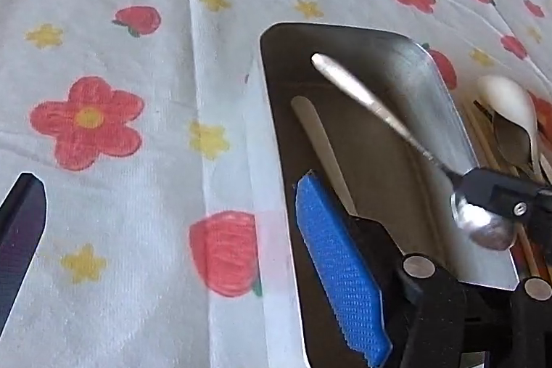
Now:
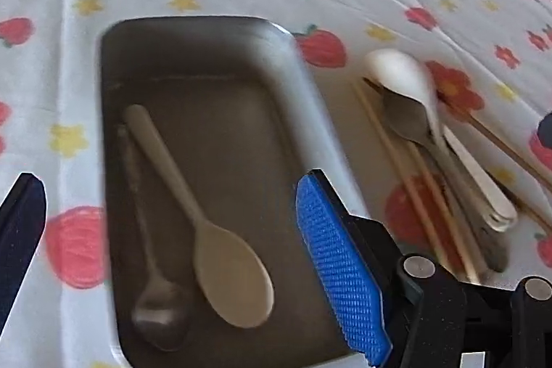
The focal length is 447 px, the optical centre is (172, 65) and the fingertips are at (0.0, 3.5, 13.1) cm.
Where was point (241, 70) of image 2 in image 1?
[376, 84]
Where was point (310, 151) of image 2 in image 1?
[448, 170]
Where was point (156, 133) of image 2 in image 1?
[326, 137]
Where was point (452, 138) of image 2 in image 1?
[546, 166]
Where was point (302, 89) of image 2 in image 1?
[441, 109]
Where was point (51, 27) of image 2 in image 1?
[178, 19]
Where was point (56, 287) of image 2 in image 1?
[204, 295]
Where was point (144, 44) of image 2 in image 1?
[294, 48]
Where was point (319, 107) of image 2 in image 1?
[459, 128]
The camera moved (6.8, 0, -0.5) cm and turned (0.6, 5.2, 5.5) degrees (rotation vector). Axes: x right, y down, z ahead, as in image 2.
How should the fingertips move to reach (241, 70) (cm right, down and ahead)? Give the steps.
In image 1: (376, 84)
Lens distortion: too large to triangulate
Estimated depth ≈ 31.3 cm
Right of the camera = (x - centre x) · depth / focal length = (241 - 172) · 31.3 / 447 = 4.8 cm
Down from the camera = (y - centre y) · depth / focal length = (70 - 65) · 31.3 / 447 = 0.4 cm
Offset = (right, down, depth) - fingertips = (4.8, 0.4, 31.3) - (0.0, 3.5, 13.1) = (4.8, -3.1, 18.2) cm
Between the fingers? no
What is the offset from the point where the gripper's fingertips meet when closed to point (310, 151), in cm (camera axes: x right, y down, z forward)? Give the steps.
In image 1: (448, 170)
Lens distortion: too large to triangulate
Estimated depth ≈ 25.2 cm
Right of the camera ≈ 8.1 cm
Down from the camera ≈ 5.1 cm
Offset = (right, down, depth) - fingertips = (8.1, 5.1, 25.2) - (0.0, 3.5, 13.1) = (8.1, 1.6, 12.1) cm
Between the fingers? no
